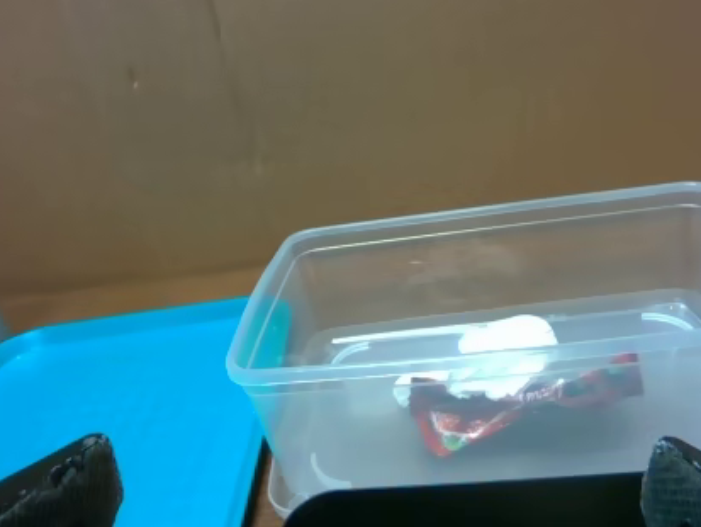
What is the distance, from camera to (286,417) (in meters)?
0.284

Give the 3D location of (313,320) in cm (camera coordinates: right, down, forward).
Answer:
(-2.9, 4.6, 44.5)

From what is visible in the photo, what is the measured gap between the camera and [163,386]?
456 mm

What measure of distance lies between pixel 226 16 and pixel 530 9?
0.290 m

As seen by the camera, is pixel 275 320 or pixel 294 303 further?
pixel 294 303

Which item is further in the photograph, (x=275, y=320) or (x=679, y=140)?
(x=679, y=140)

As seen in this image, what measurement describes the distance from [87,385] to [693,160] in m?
0.623

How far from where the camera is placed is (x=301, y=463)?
0.305 metres

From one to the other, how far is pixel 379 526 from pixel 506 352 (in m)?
0.108

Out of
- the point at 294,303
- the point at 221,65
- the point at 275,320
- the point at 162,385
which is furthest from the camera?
the point at 221,65

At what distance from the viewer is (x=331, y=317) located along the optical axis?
17.92 inches

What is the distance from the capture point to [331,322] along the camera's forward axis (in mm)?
457

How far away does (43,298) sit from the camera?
68.4cm

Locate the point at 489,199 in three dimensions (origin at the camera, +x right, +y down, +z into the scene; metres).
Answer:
(0.153, -0.070, 0.597)

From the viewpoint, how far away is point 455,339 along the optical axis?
1.423ft

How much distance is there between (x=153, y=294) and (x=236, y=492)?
0.352 metres

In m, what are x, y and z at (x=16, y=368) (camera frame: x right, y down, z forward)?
(-0.313, 0.098, 0.530)

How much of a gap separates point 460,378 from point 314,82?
1.293 ft

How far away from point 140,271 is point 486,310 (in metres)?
0.438

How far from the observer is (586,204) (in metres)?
0.392

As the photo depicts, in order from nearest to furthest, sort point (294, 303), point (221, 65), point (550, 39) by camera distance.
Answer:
1. point (294, 303)
2. point (550, 39)
3. point (221, 65)

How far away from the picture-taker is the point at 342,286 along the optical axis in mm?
440
